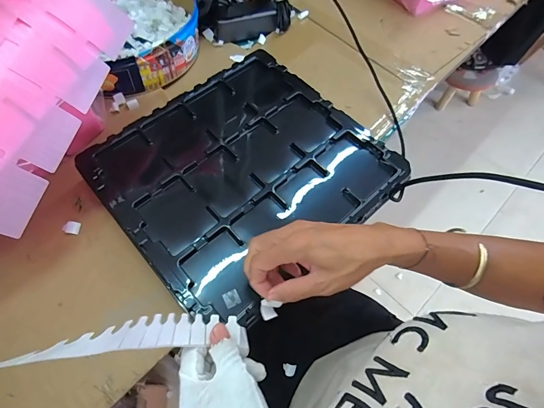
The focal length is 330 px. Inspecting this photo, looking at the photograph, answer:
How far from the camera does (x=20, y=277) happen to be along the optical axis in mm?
428

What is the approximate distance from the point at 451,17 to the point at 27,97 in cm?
79.4

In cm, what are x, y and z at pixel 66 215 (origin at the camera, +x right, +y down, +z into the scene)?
(-31.1, 1.8, 47.6)

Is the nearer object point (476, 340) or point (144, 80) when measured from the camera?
point (476, 340)

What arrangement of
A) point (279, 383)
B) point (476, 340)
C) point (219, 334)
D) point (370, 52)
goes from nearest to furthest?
1. point (476, 340)
2. point (219, 334)
3. point (279, 383)
4. point (370, 52)

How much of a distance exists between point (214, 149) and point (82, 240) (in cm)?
23.6

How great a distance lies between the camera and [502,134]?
177.1 cm

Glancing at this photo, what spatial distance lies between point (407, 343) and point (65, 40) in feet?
1.56

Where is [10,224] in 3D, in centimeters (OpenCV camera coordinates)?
(-28.3, 2.2, 33.3)

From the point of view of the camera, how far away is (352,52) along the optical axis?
67.9cm

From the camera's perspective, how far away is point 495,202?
55.80 inches

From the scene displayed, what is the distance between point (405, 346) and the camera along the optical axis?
29.4 cm

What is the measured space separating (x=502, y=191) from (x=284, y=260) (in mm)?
1371

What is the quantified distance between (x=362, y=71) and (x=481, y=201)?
1.05 m

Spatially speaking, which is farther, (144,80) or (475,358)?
(144,80)

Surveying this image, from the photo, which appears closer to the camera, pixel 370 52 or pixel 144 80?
pixel 144 80

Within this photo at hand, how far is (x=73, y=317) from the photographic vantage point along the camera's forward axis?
1.352ft

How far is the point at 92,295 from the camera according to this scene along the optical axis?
1.418 ft

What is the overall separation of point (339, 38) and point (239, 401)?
0.67 meters

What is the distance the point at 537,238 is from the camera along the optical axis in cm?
140.7

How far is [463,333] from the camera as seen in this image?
0.28 metres

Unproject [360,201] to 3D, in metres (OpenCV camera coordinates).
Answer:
(0.119, -0.004, 0.473)

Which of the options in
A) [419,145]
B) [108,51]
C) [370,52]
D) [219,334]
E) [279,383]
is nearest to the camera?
[219,334]
